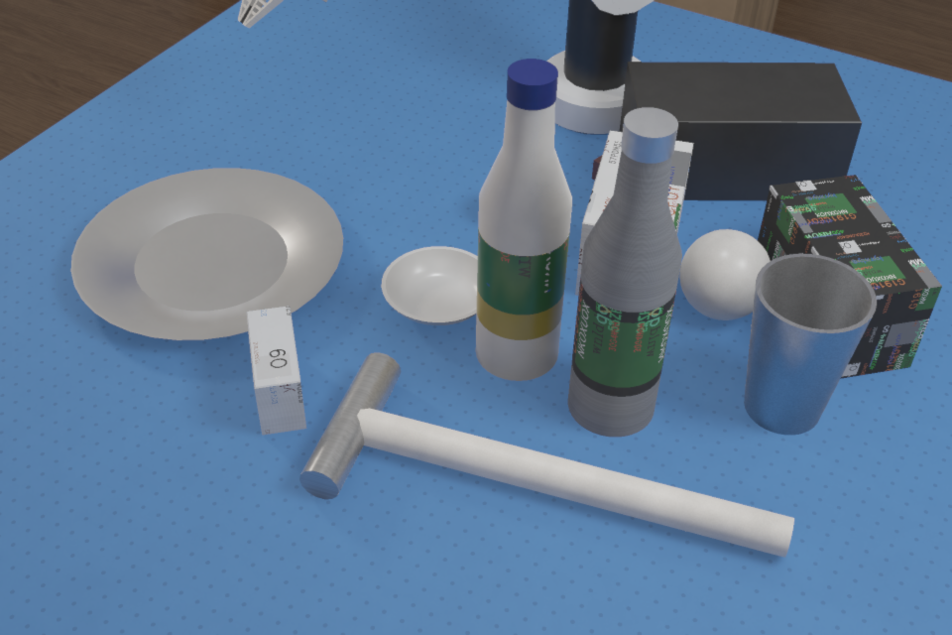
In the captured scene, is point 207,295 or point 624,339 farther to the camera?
point 207,295

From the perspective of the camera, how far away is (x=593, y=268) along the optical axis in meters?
0.690

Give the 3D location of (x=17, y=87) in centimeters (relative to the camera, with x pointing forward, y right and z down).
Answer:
(281.1, -112.0, -56.1)

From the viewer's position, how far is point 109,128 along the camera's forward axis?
1.031m

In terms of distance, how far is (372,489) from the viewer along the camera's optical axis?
73.9 cm

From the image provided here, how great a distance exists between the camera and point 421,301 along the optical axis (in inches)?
34.04

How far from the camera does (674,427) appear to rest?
0.782m

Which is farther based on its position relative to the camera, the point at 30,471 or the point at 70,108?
the point at 70,108

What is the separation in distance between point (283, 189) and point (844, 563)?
52.1 cm

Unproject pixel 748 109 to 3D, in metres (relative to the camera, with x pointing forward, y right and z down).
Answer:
(0.925, 0.219, -0.167)

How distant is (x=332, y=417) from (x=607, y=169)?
29.0cm

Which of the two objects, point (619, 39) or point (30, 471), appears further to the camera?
point (619, 39)

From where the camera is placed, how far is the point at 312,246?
0.898m

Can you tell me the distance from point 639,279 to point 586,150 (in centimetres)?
36.1

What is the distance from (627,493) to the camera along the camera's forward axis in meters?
0.711

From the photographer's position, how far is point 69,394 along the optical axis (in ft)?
2.610

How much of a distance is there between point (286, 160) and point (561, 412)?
14.44 inches
